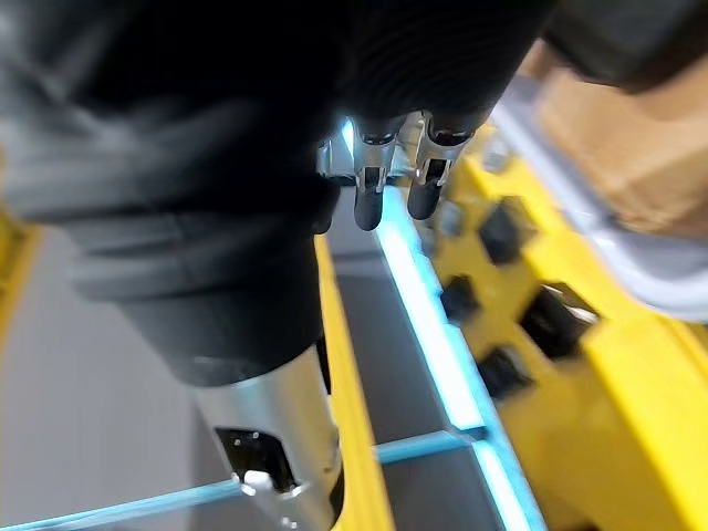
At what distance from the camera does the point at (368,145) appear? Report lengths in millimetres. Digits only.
140
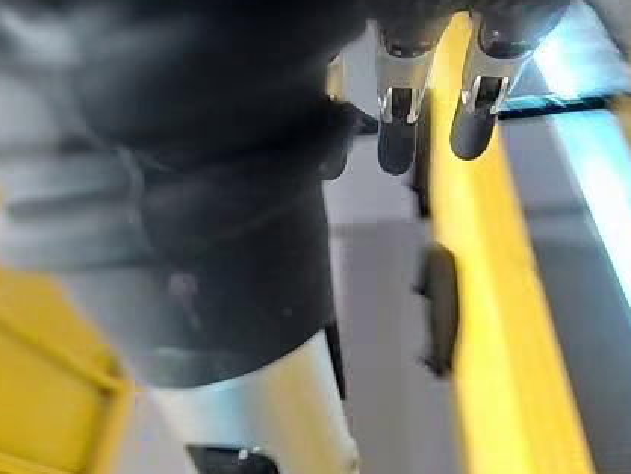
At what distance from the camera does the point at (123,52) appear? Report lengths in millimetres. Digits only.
51
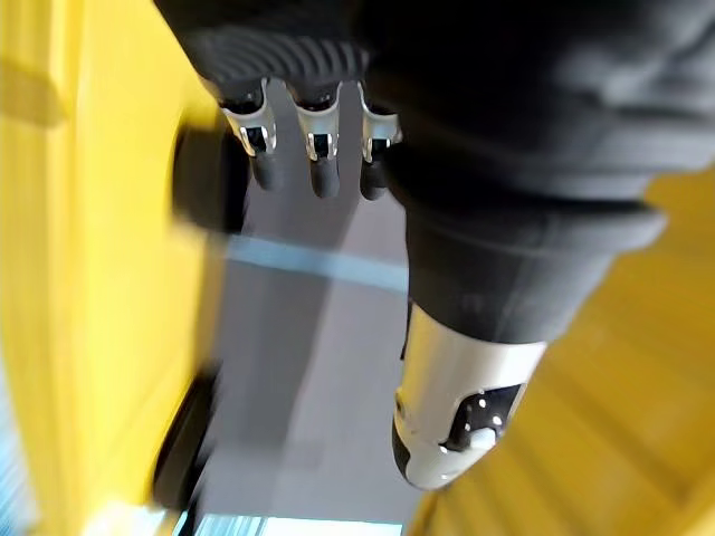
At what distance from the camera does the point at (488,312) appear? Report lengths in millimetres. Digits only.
69
